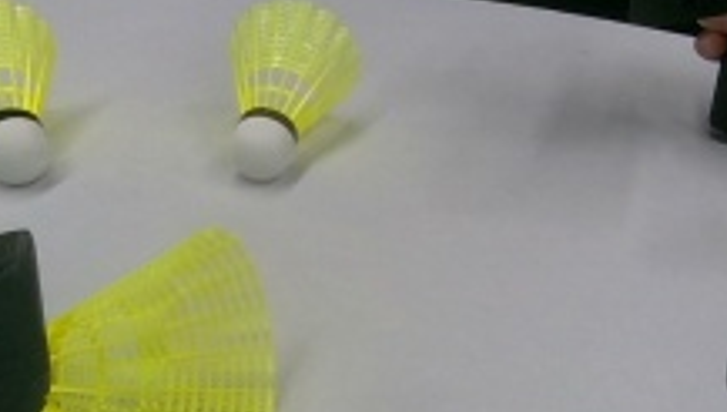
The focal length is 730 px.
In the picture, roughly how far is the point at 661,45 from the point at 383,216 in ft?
1.023

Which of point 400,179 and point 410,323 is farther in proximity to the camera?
point 400,179

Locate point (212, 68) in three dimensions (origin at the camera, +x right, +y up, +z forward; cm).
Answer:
(-8.8, 7.9, 41.6)

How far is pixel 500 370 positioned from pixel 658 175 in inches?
6.53

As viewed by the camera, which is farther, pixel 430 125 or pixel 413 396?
pixel 430 125

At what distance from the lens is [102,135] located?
0.331 metres

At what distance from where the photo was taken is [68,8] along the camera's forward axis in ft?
1.625

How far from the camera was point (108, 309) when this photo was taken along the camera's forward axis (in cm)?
16.9

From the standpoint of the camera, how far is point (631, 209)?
12.26 inches

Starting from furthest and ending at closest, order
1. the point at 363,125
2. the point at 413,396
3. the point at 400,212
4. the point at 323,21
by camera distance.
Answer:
the point at 363,125
the point at 323,21
the point at 400,212
the point at 413,396

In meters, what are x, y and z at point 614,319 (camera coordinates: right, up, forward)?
(0.083, -0.038, 0.247)

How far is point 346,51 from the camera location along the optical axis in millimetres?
333

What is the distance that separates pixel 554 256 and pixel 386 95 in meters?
0.157

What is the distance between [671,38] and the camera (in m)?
0.525

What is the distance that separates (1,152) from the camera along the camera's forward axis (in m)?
0.273

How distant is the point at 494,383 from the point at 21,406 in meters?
0.160

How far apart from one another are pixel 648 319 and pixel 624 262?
3.3 cm

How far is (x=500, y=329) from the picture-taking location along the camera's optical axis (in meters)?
0.236

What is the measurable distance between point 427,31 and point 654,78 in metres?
0.147

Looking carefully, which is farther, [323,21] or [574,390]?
[323,21]

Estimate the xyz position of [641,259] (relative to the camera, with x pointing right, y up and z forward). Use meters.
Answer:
(0.104, -0.020, 0.280)

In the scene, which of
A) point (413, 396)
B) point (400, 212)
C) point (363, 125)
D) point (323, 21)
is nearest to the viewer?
point (413, 396)

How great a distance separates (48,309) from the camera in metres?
0.225
